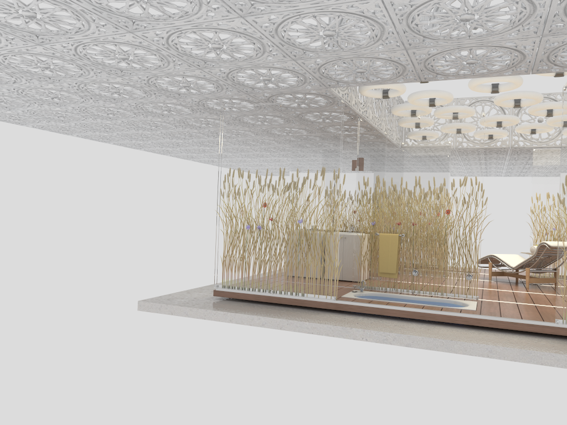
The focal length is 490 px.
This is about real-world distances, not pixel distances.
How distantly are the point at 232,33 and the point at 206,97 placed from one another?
2734 mm

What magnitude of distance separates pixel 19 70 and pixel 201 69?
7.86 ft

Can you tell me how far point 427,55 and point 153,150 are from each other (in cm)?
1051

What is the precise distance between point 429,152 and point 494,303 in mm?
2267

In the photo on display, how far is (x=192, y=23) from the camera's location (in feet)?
14.7

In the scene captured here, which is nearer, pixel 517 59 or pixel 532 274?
pixel 517 59

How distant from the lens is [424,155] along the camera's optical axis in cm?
714

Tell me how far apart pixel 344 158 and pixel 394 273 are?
102 inches

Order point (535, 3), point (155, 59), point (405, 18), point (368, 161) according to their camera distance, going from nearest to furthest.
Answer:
point (535, 3), point (405, 18), point (155, 59), point (368, 161)

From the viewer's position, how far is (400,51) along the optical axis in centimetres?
502

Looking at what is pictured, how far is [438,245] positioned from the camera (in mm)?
7041

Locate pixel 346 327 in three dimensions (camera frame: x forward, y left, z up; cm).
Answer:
(557, -72, -131)

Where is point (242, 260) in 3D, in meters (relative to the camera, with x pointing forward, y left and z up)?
(6.85, 0.58, -0.67)

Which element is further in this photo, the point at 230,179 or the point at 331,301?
the point at 230,179

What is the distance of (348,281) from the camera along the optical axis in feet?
27.2

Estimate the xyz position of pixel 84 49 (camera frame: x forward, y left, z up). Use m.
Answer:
(5.34, 2.16, 1.77)

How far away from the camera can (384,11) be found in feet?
13.3

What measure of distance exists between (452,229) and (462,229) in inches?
5.2

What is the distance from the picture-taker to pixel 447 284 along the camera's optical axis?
22.9 feet

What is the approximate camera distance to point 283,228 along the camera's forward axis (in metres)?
6.62

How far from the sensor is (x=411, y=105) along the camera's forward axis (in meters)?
8.51

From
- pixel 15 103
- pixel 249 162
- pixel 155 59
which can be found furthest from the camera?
pixel 15 103

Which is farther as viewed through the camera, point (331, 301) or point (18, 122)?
point (18, 122)
